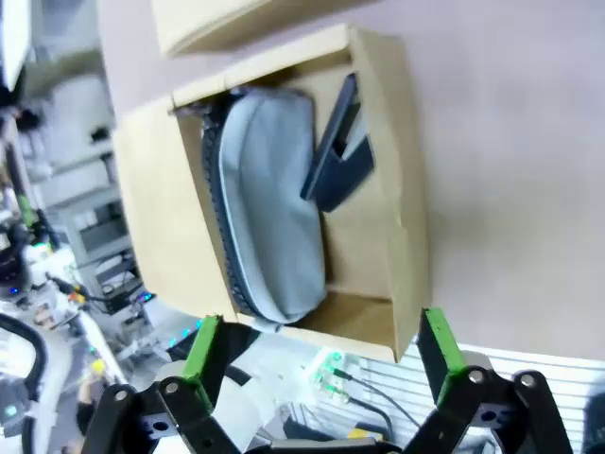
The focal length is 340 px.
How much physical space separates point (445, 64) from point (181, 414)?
0.872 feet

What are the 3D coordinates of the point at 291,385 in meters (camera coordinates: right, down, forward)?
(-0.018, 0.254, 0.539)

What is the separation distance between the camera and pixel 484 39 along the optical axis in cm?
19.6

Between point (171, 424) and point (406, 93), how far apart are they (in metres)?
0.25

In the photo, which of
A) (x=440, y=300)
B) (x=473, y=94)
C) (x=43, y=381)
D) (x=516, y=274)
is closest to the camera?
(x=473, y=94)

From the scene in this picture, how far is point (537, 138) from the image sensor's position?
20.3 cm

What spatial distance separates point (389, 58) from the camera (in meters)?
0.21

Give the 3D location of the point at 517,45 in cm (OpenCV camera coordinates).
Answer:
(15.2, -13.3, 18.4)

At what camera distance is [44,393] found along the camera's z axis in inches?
15.35

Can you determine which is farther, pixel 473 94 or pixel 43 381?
pixel 43 381

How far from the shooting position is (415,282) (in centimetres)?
25.7

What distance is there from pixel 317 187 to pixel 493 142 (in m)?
0.15

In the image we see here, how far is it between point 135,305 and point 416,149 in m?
2.18

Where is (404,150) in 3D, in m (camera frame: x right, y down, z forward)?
(0.068, -0.056, 0.220)

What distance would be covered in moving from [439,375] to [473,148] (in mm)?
192

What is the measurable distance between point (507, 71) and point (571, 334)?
23.0cm

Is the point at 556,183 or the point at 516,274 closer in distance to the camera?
the point at 556,183

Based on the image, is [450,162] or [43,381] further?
[43,381]

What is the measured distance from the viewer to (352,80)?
24.0 centimetres

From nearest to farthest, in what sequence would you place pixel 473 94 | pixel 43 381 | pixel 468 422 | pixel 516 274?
1. pixel 468 422
2. pixel 473 94
3. pixel 516 274
4. pixel 43 381

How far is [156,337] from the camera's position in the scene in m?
2.01

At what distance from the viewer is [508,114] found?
21.0 cm

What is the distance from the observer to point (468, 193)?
252 mm
